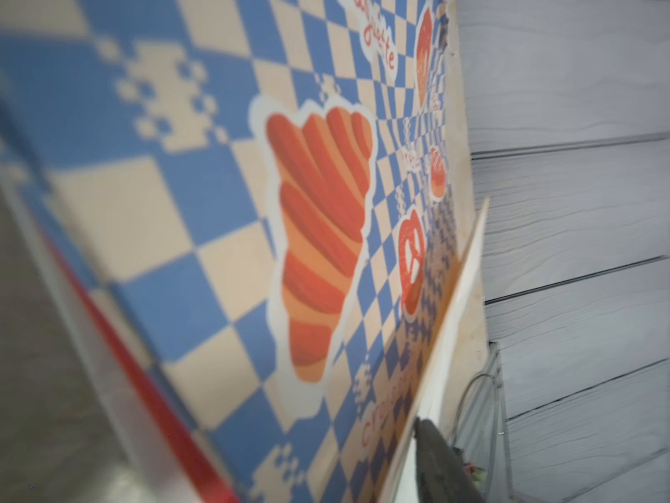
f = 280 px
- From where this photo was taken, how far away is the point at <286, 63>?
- 70 mm
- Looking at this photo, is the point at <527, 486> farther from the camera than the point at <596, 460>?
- yes
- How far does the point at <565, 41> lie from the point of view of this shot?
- 316 mm
